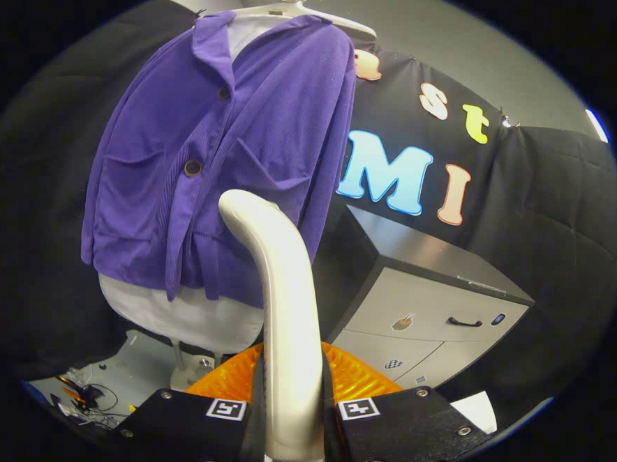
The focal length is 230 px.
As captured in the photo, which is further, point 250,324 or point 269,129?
point 250,324

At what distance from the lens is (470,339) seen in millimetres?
370

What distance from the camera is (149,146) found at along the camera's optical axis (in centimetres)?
24.8

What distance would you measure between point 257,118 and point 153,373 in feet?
4.34

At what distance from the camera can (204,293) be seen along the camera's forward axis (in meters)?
0.30

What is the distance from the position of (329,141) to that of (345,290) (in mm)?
269

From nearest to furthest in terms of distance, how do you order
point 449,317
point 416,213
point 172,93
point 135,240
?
1. point 172,93
2. point 135,240
3. point 449,317
4. point 416,213

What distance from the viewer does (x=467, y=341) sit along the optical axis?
37.1cm

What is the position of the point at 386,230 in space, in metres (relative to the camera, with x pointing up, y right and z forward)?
(0.004, 0.164, 0.464)

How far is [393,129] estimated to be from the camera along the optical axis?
2.564ft

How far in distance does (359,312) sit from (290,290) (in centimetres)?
25.5

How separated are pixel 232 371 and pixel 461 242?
1.13m

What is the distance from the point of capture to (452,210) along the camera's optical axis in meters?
0.87

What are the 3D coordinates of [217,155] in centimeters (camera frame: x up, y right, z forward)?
(10.6, -10.6, 24.4)

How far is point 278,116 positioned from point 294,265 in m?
0.23

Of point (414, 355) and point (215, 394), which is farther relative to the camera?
point (414, 355)

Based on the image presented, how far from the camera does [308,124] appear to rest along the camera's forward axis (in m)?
0.27

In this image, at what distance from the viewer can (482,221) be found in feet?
2.88

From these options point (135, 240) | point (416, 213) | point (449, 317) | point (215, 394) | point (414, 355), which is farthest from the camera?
point (416, 213)

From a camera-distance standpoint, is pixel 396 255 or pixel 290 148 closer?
pixel 290 148

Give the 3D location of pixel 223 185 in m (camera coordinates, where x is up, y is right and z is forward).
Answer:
(0.066, -0.102, 0.260)

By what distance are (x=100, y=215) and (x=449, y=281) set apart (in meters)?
0.58

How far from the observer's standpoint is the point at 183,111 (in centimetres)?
23.6
